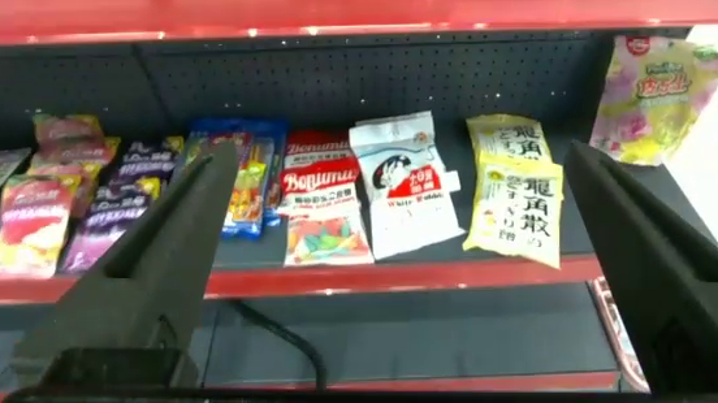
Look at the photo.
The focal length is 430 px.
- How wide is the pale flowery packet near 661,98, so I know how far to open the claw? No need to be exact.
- About 16 cm
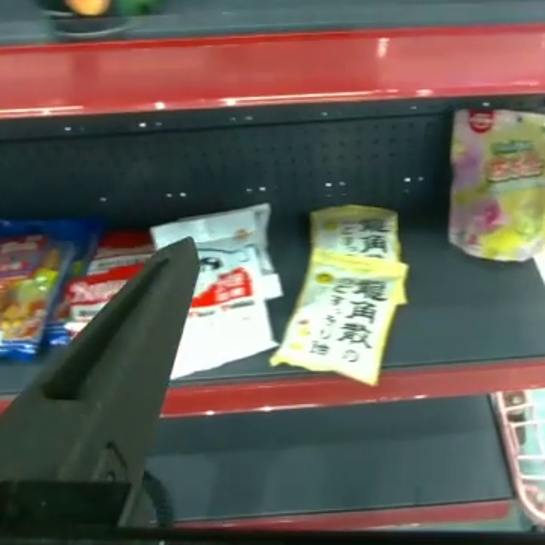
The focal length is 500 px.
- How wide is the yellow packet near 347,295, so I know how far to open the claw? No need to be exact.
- About 12 cm
